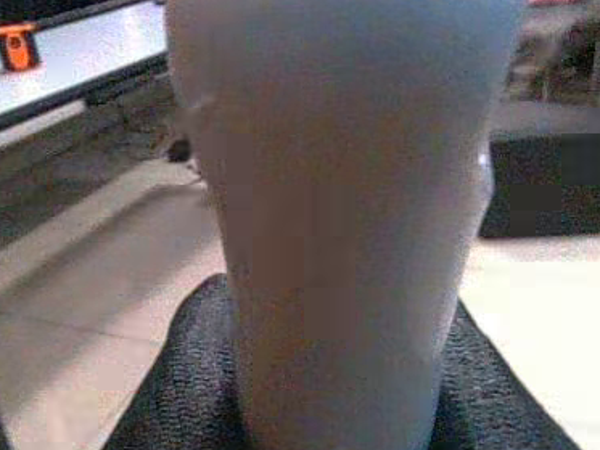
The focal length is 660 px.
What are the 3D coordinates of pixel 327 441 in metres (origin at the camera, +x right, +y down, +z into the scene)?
(0.002, 0.019, 0.058)

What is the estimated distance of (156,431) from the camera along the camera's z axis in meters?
0.061

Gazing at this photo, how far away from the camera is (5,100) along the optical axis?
990 millimetres

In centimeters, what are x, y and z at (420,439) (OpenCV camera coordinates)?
(1.1, 2.1, 6.3)

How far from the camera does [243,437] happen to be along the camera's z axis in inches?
2.49

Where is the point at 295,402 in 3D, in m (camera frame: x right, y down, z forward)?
(0.000, 0.015, 0.057)

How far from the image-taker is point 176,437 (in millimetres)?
60

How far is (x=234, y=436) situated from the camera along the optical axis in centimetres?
6.3

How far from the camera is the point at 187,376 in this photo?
6.6cm

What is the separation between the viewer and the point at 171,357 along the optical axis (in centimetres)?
7.0

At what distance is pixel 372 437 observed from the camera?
59mm

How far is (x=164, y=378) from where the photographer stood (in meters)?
0.067
